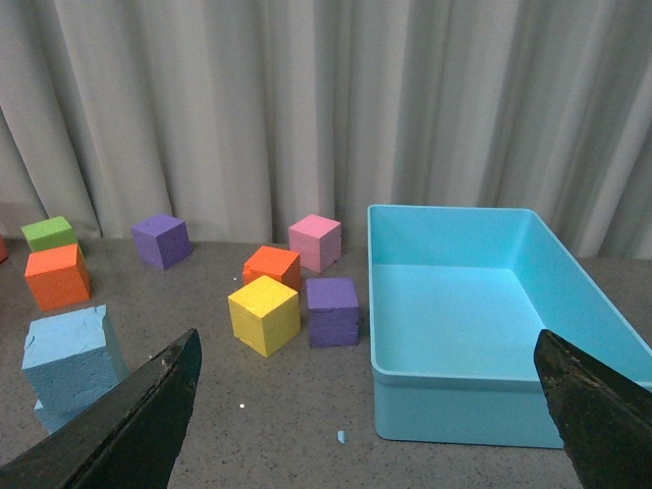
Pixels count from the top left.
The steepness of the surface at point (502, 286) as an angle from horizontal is 0°.
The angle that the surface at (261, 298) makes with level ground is 3°.
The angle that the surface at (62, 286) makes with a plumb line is 1°.
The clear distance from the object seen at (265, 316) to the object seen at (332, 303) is 1 cm.
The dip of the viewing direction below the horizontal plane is 29°.
